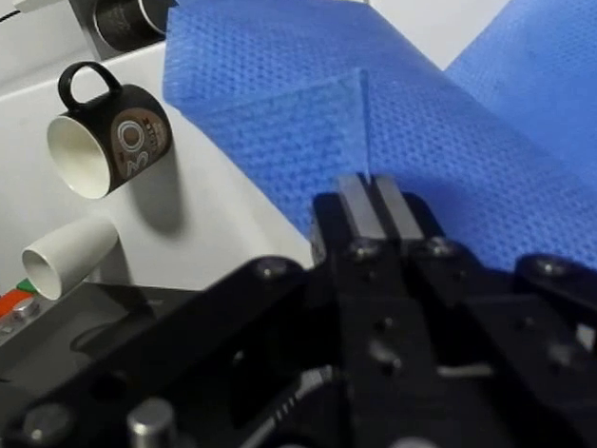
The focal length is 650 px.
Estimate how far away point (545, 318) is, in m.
0.098
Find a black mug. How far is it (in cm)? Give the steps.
Position in the image: (110, 136)
Endpoints: (51, 156), (146, 90)
Size in the image = sqrt((146 - 51)^2 + (156 - 90)^2) = 116 px
Real size: about 11.4 cm
Distance from the camera = focal length * real size / size in the image = 650 * 11.4 / 116 = 63.9 cm
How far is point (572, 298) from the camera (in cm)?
11.0
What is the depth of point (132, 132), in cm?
62.2
